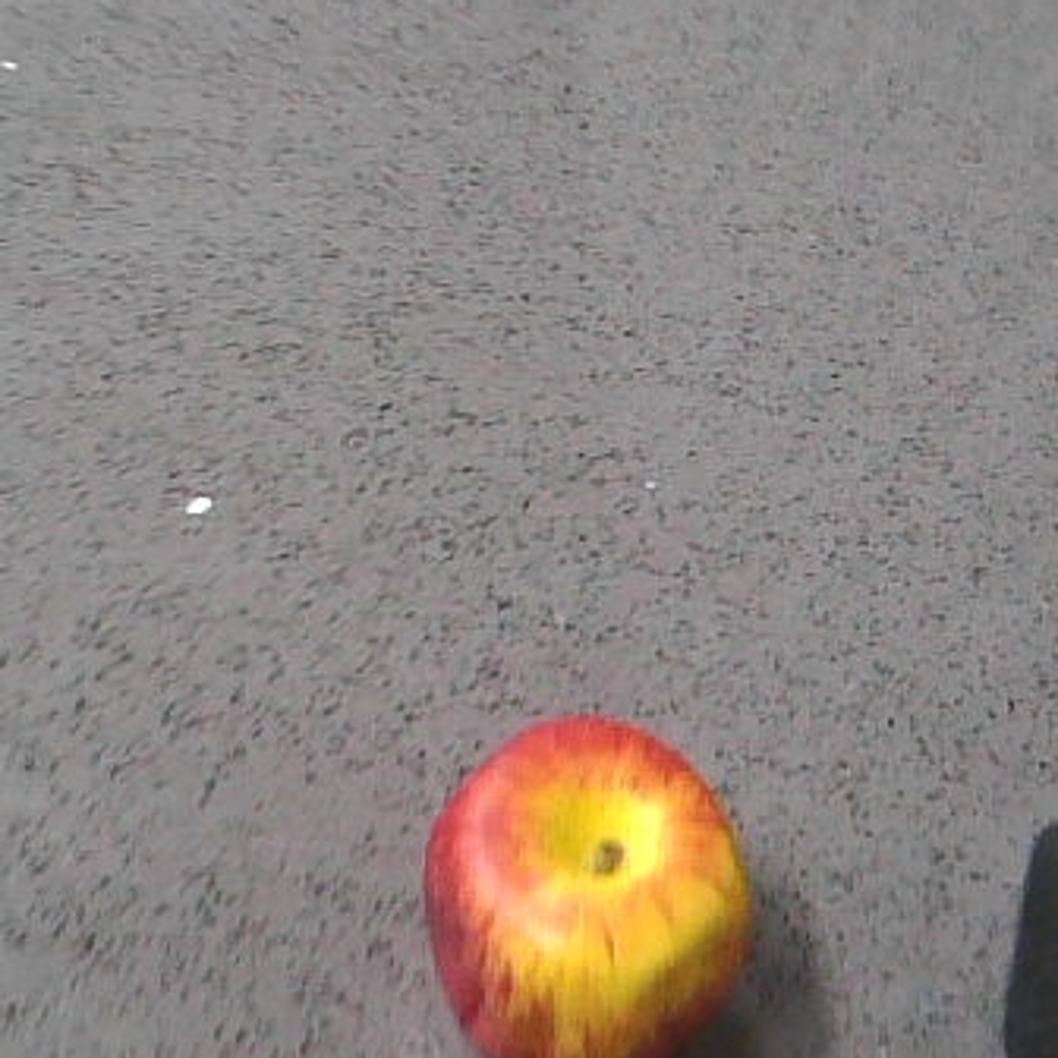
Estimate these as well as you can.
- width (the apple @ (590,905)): 7.3 cm
